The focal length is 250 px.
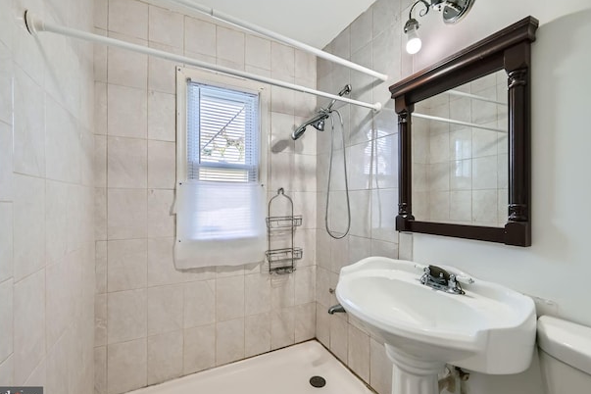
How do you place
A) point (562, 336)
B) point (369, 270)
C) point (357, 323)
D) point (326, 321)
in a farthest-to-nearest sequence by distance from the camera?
point (326, 321) > point (357, 323) > point (369, 270) > point (562, 336)

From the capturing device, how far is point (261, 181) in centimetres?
183

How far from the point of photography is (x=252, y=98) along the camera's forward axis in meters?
1.84

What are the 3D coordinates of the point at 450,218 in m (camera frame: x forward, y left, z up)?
(1.15, -0.70, -0.10)

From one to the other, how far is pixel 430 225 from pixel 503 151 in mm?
415

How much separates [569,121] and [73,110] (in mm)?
1886

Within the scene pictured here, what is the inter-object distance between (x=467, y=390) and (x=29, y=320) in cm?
160

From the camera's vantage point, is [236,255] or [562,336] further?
[236,255]

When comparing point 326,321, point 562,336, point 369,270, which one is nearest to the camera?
point 562,336

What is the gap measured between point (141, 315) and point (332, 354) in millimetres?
1357

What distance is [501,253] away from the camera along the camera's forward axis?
968mm

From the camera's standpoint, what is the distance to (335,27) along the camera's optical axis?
178cm

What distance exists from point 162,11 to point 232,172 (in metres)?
1.09

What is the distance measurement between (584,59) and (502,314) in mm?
846

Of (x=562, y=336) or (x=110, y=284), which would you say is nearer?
(x=562, y=336)

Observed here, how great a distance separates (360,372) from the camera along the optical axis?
63.3 inches

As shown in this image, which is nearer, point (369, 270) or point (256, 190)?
point (369, 270)

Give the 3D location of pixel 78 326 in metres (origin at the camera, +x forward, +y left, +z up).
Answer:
(1.13, 1.02, -0.61)

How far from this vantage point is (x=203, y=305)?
5.46 ft

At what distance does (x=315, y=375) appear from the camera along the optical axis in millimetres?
1681

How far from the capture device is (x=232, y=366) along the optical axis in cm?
172

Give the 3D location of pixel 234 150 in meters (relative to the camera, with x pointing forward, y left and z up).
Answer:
(1.77, 0.44, 0.33)

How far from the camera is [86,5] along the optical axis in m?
1.29
